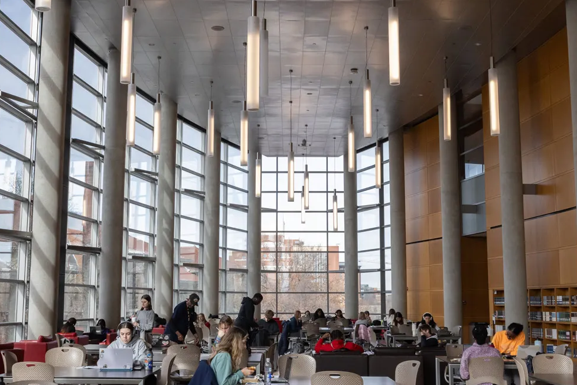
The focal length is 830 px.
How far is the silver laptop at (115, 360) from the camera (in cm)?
826.6
